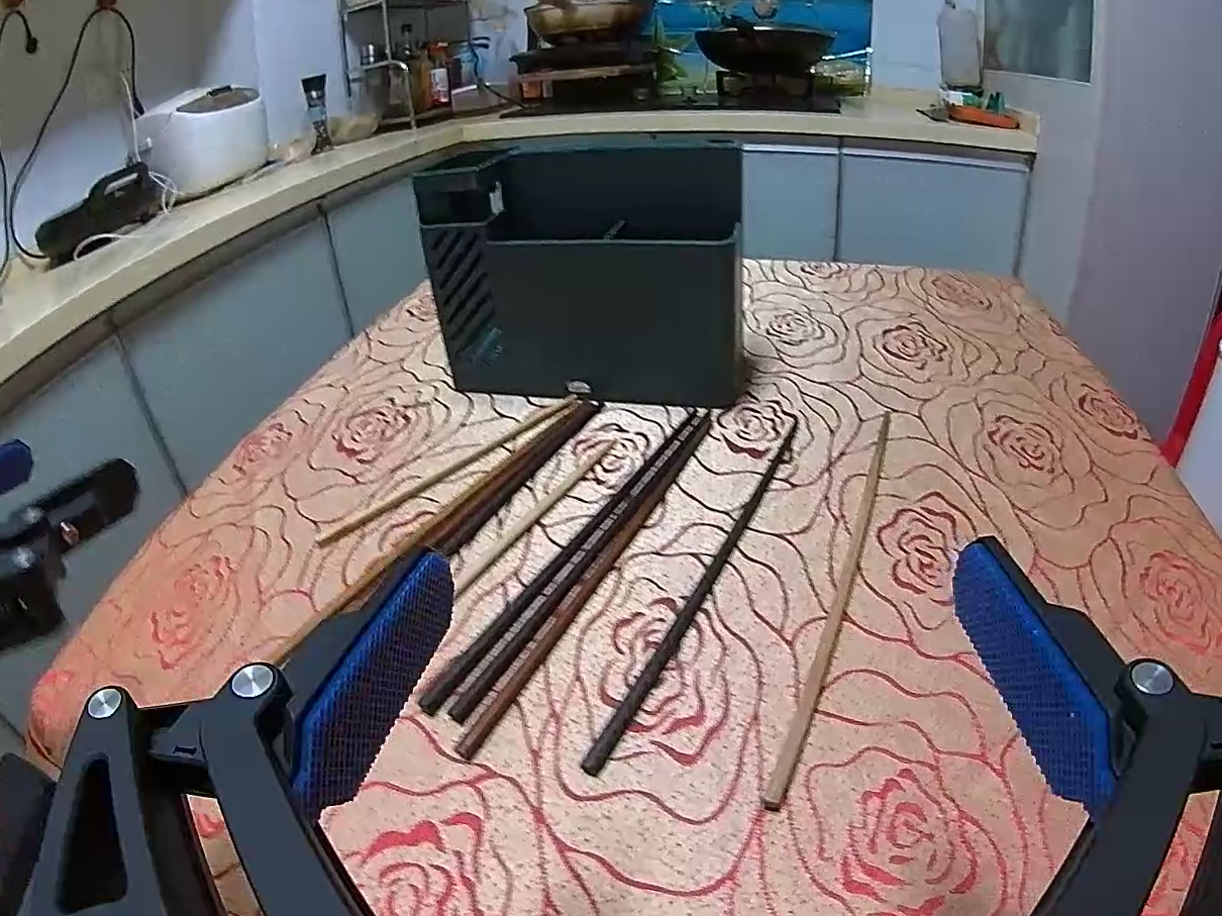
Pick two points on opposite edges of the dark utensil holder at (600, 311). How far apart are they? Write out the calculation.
True span: about 16.4 cm
Edges: (578, 146), (580, 393)
Span in pixels = sqrt((580 - 578)^2 + (393 - 146)^2) = 247 px
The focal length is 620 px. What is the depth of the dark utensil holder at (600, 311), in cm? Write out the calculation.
Depth = focal length * true span / span in pixels = 620 * 16.4 / 247 = 41.2 cm
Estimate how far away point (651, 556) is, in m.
0.29
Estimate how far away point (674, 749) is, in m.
0.20
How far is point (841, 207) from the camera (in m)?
1.17
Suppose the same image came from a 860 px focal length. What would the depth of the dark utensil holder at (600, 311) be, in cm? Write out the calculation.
Depth = focal length * true span / span in pixels = 860 * 16.4 / 247 = 57.1 cm
